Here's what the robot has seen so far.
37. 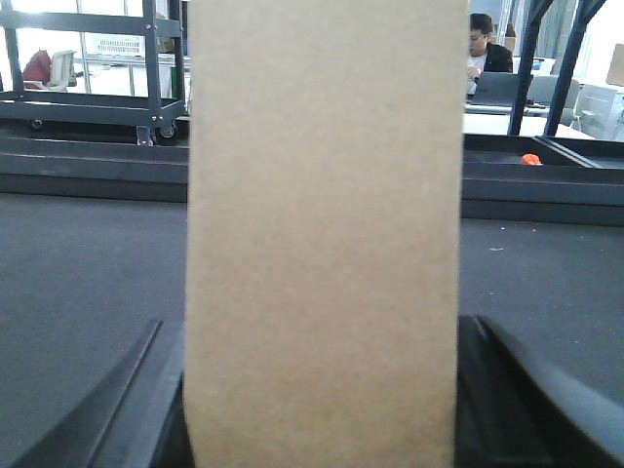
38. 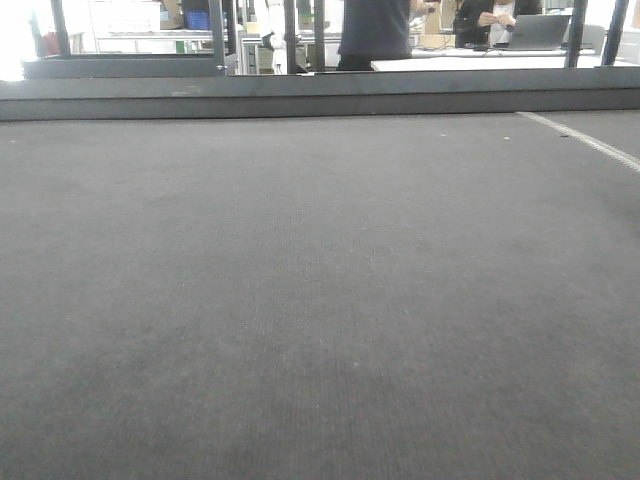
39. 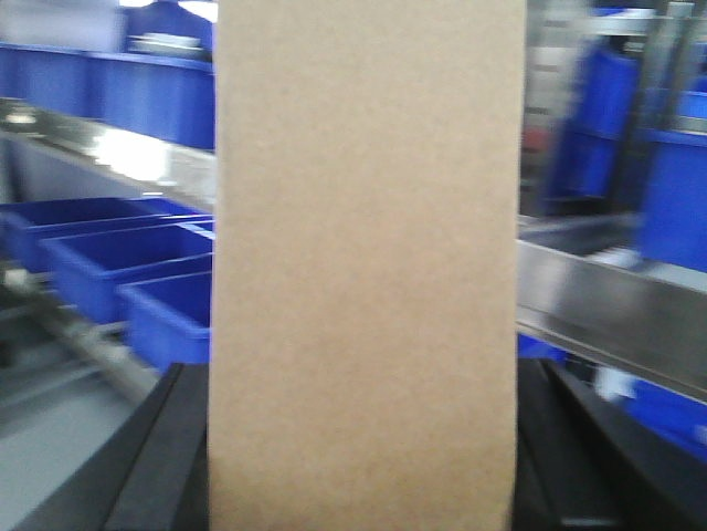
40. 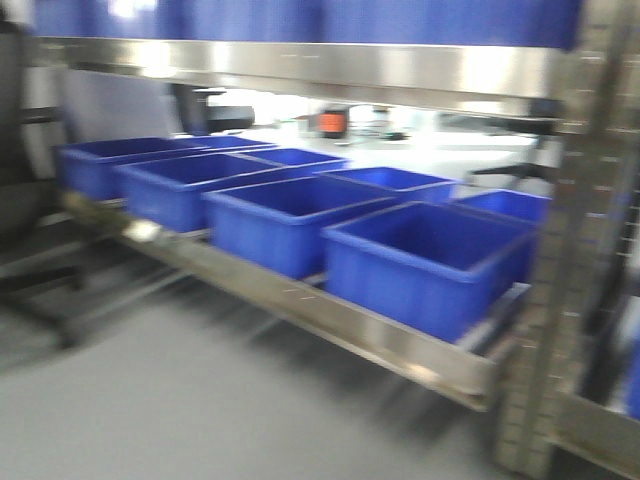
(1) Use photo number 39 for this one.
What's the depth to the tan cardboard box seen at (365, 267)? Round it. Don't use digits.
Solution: eight centimetres
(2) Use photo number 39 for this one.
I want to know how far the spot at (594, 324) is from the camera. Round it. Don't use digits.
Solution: fifty-six centimetres
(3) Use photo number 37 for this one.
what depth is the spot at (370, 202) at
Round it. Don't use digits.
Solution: nine centimetres
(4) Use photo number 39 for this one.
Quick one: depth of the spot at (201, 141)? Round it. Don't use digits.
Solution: one hundred four centimetres
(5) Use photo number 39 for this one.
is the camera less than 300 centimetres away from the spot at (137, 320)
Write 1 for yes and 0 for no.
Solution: 1
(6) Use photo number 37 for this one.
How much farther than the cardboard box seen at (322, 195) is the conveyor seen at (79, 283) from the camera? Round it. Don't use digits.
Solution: fifty-seven centimetres
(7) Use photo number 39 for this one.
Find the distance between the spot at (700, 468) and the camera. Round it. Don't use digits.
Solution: seven centimetres
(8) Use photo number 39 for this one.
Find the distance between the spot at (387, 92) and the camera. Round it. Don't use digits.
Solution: eight centimetres
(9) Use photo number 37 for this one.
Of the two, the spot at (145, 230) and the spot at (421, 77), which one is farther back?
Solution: the spot at (145, 230)
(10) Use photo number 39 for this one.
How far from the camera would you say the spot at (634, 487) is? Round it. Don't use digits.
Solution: seven centimetres
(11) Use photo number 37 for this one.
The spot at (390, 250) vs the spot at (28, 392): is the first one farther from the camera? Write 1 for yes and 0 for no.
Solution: 0
